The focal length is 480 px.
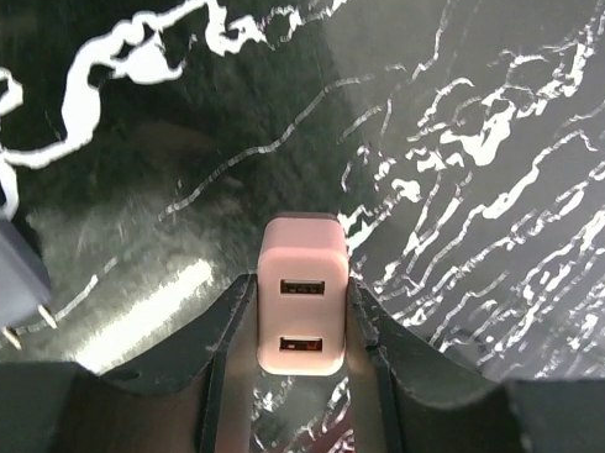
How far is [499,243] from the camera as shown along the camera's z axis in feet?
1.080

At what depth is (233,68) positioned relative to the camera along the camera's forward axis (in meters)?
0.183

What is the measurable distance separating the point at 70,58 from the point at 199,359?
120 mm

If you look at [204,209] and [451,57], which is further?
[451,57]

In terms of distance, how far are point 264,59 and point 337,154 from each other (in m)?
0.058

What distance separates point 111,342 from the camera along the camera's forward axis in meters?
0.202

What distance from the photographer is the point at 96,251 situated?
0.184m

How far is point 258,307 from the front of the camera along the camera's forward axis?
0.113 metres

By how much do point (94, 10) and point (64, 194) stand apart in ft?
0.204

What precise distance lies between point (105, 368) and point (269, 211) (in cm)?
9.7

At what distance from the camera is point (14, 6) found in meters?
0.141

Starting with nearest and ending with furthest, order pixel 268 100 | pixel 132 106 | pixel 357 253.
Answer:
pixel 132 106 < pixel 268 100 < pixel 357 253

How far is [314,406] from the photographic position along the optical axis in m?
0.292

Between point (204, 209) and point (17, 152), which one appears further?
point (204, 209)

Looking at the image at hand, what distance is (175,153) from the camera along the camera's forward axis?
7.25 inches

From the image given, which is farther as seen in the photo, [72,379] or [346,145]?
[346,145]

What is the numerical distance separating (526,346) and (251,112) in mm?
345

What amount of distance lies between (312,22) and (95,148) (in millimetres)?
97

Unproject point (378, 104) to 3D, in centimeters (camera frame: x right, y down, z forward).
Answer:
(3.6, -5.8, 22.6)

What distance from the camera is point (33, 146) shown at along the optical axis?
158 mm

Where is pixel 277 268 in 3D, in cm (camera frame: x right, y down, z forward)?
(-0.7, 1.1, 13.2)

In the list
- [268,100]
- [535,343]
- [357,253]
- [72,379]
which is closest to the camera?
[72,379]

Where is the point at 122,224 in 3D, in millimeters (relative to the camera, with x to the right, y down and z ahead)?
(-69, -1, 185)
